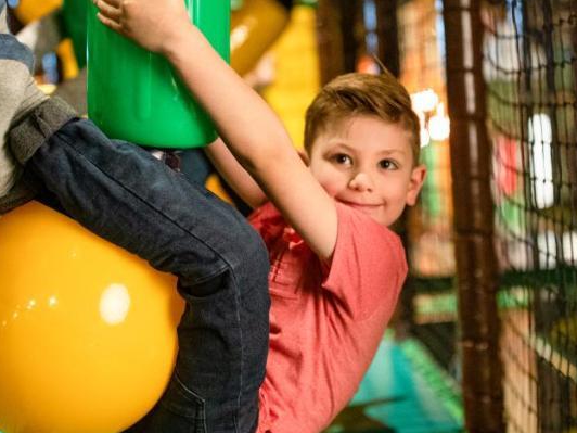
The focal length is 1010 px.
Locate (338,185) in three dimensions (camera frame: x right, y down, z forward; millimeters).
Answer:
(73, -45, 1448)

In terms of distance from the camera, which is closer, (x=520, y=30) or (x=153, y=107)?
(x=153, y=107)

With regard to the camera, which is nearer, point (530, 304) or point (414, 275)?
point (530, 304)

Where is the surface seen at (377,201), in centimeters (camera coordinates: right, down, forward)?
(13, -2, 145)

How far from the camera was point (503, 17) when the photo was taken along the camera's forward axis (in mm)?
2658

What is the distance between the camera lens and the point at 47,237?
116 cm

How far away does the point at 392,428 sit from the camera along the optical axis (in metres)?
2.41

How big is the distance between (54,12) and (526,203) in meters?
1.12

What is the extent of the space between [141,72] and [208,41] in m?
0.08

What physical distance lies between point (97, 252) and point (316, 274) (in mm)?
392

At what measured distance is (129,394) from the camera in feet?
3.96

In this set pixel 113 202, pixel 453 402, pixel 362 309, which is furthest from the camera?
pixel 453 402

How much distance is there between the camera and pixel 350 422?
2.47 m

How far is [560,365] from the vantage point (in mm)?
2286

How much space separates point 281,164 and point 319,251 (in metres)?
0.17

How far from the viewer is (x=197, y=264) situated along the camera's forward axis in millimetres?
1163

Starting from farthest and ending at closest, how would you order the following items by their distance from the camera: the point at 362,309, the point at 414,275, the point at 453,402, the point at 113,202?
the point at 414,275
the point at 453,402
the point at 362,309
the point at 113,202

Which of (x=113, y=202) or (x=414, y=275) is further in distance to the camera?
(x=414, y=275)

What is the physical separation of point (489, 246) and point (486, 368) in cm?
28

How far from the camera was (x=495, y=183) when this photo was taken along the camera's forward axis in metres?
2.46

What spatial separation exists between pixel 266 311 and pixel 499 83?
209 cm

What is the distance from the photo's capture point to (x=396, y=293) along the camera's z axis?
1445mm

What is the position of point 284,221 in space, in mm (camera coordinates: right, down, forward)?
(-5, 8, 1539)
